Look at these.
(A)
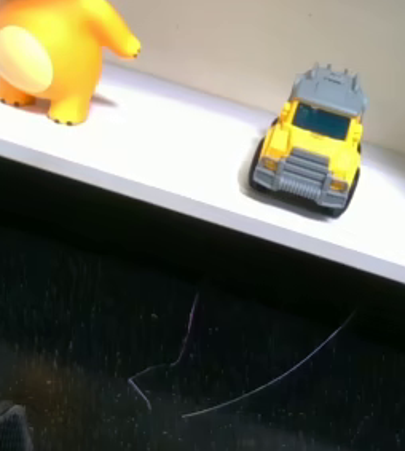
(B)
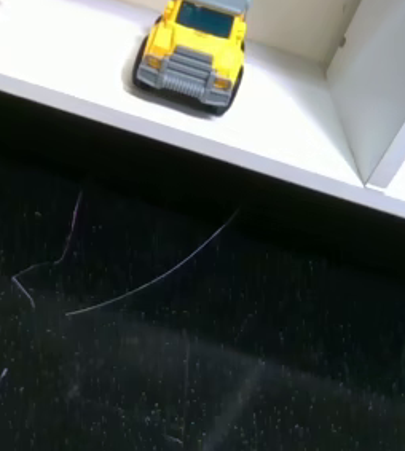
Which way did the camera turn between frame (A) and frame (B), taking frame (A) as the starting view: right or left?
Right.
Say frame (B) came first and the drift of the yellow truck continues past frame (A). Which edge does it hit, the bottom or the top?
The bottom.
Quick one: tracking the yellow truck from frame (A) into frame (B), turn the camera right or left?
Left.
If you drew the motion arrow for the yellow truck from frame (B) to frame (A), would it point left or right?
Right.
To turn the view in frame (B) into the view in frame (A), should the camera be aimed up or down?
Up.
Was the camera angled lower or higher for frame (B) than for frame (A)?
Lower.
